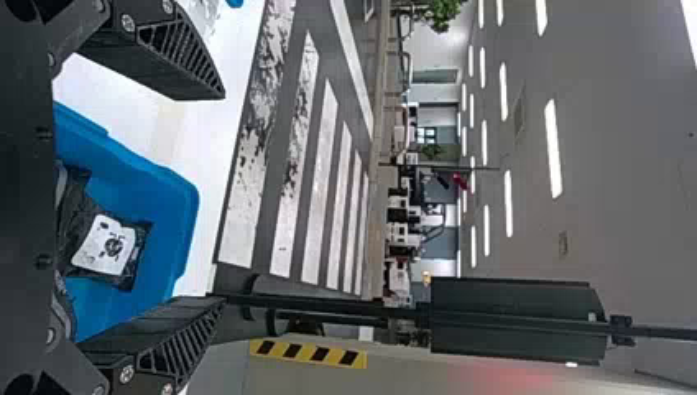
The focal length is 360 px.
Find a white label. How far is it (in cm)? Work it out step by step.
Position in the image: (106, 250)
Edges: (95, 270), (117, 224)
Size in pixels = sqrt((117 - 95)**2 + (270 - 224)**2) = 51 px
True size ~ 5.1 cm
Distance from the camera = focal length * true size / size in pixels = 360 * 5.1 / 51 = 36.0 cm
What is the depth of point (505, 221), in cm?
690.0
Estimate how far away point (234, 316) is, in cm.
222.0
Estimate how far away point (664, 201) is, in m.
2.385
